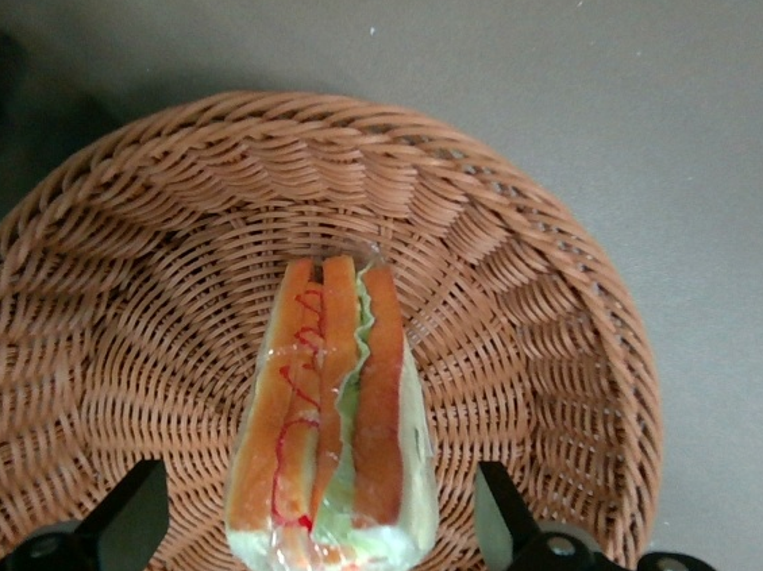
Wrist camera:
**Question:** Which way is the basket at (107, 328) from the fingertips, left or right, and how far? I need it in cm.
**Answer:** Left: 10.7cm

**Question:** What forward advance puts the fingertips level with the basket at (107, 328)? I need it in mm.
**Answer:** 85mm

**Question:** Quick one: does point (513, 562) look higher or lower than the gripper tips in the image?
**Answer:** Lower

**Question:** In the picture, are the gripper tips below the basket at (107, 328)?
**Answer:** Yes

